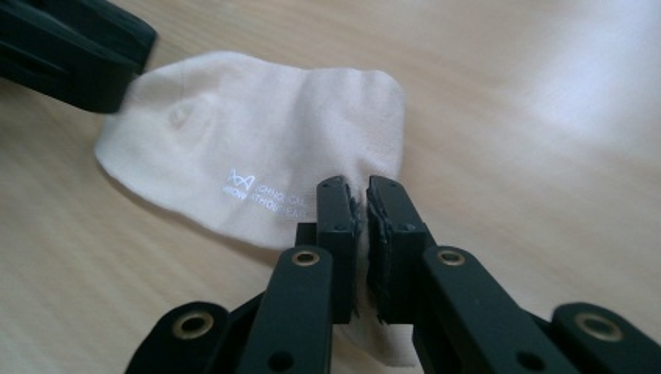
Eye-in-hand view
Input: Identify whichever of the sock seen at 256,148 and point 585,106 lies farther from the camera.
Output: point 585,106
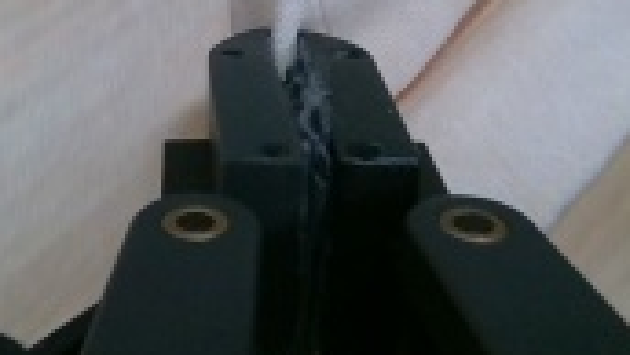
Input: Identify whichever of point 324,118 and point 71,60 lies farther from the camera.
Output: point 71,60
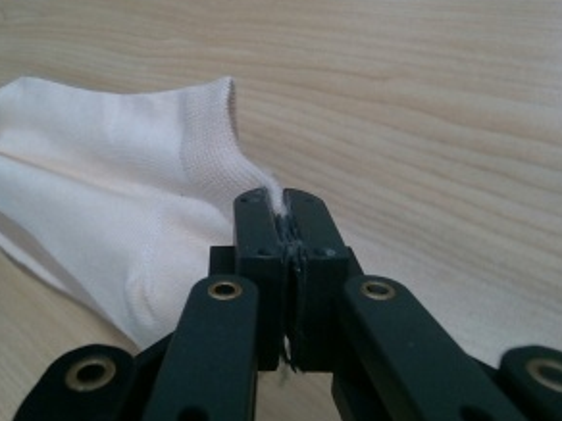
Input: Identify whichever of the ribbed cuff seen at 210,143 and point 378,145 lies farther from the camera.
Output: point 378,145
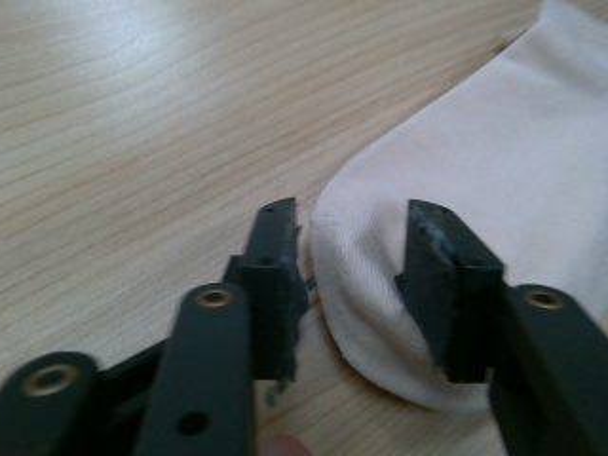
Input: Identify whichever of point 449,361 and point 133,84 lies farther from the camera.
Output: point 133,84
